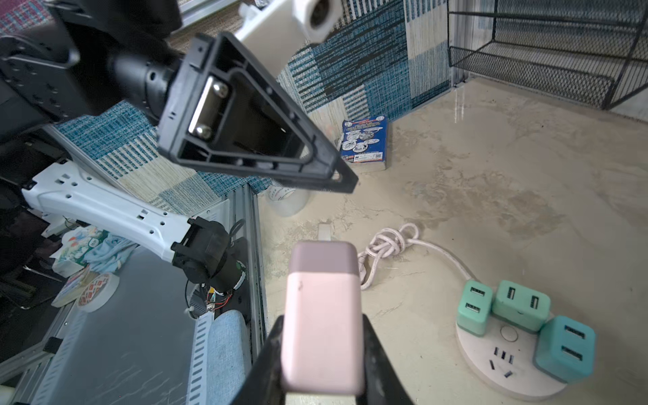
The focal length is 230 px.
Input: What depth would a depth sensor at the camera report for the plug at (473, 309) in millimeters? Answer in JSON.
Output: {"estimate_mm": 235}
